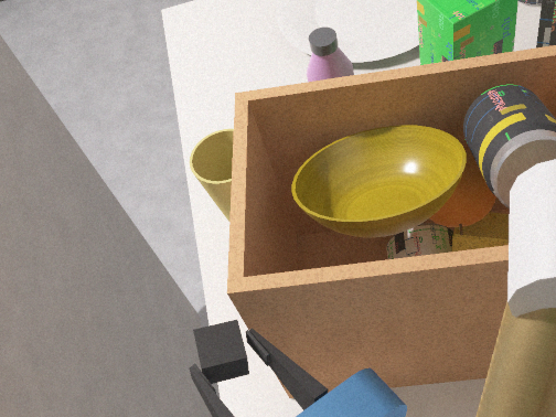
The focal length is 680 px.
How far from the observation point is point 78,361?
982 mm

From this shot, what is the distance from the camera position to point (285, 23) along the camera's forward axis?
0.965 m

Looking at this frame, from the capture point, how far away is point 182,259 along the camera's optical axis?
76.45 inches

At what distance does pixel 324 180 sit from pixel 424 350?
0.565ft

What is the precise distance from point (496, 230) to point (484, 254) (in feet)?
0.511

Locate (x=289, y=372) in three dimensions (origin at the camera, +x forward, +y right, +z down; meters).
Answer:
(0.470, 0.008, 0.114)

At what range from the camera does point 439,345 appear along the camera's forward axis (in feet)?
1.865

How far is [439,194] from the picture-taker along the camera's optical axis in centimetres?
50.3

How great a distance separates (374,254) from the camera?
2.406ft

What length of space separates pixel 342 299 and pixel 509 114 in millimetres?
193

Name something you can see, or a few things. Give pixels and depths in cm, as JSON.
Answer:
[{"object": "bowl", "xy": [380, 180], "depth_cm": 61.3}, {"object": "jar", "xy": [512, 136], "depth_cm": 49.7}]

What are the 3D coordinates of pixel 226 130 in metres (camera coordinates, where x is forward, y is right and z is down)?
(0.750, -0.055, -0.084)

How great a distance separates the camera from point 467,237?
600 mm

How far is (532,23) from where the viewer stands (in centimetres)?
88.6
